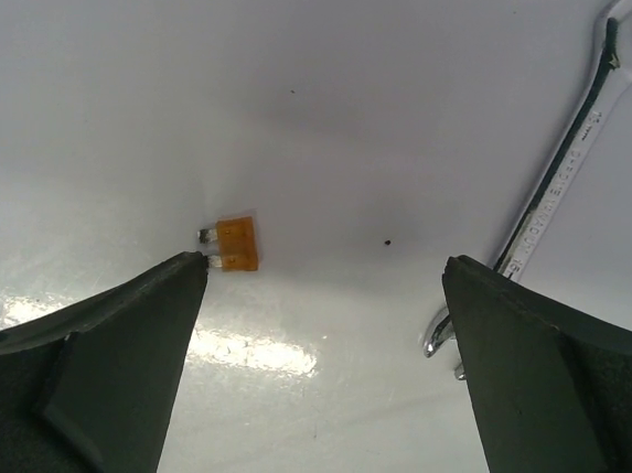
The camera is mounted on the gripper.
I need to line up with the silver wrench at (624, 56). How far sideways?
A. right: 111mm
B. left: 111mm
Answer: A
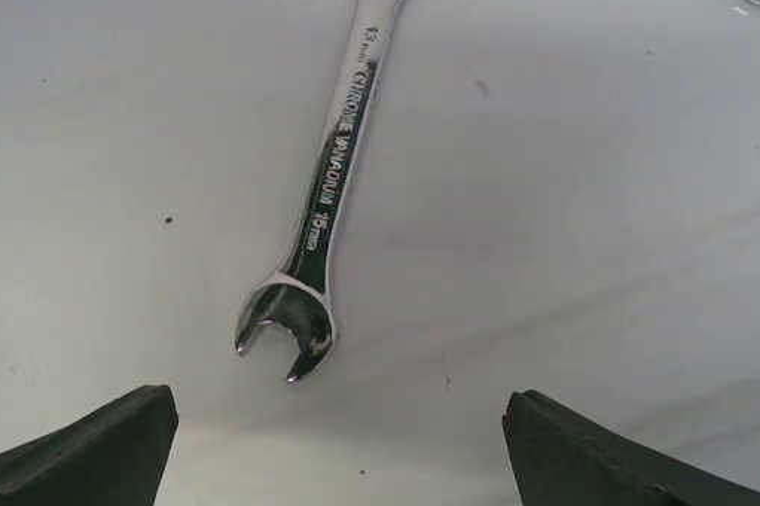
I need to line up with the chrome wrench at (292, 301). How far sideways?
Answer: left: 13mm
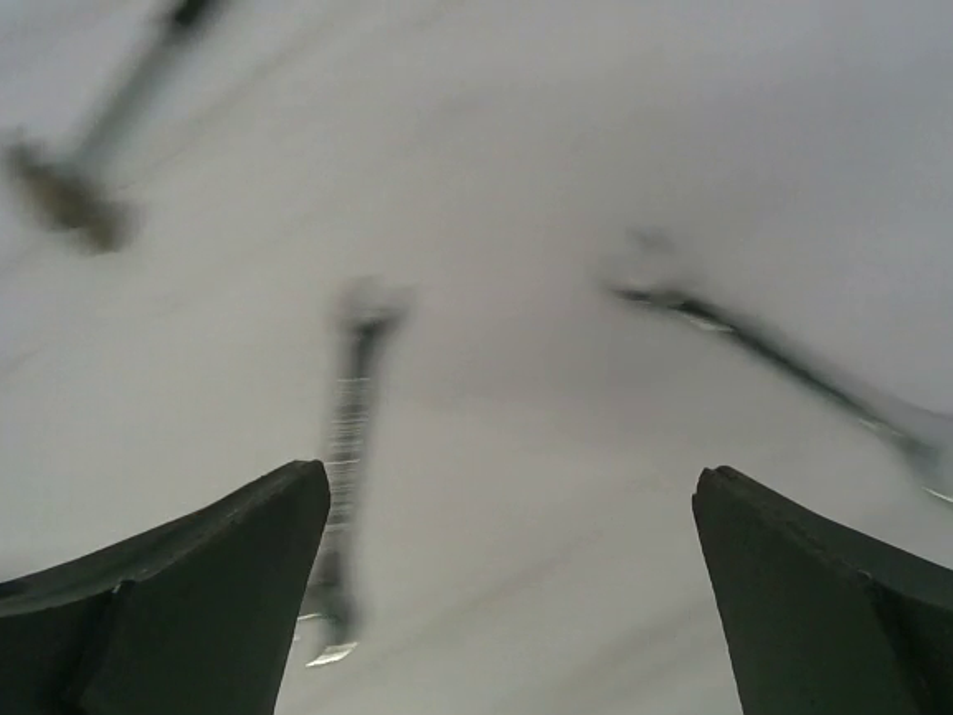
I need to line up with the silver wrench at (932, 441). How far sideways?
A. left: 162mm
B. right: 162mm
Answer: B
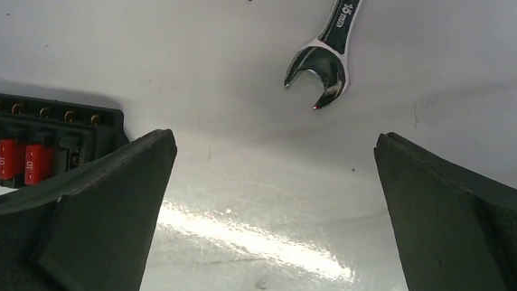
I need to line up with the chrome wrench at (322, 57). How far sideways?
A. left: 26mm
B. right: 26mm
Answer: B
